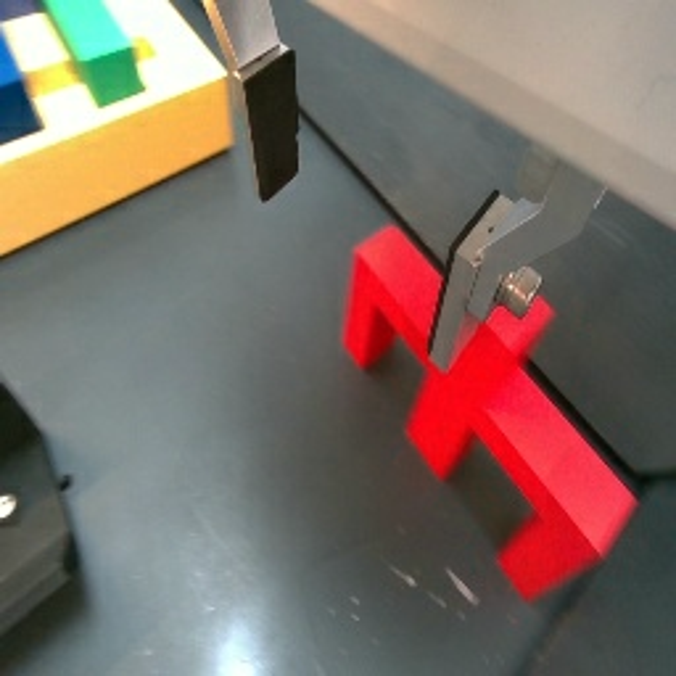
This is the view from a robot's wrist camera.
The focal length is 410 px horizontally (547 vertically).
Give me the depth of the point at (x=310, y=133). Measure in cm.
The depth is 39.5 cm.
I want the one farther from the camera, the point at (x=555, y=434) or the point at (x=334, y=135).
The point at (x=334, y=135) is deeper.
Depth to the point at (x=112, y=289), please. Measure in cm.
Its depth is about 29.2 cm.
The point at (x=545, y=526): less than 30 cm from camera? (yes/no)
yes
The point at (x=505, y=537) — depth? Measure in cm.
Estimated at 23.4 cm.
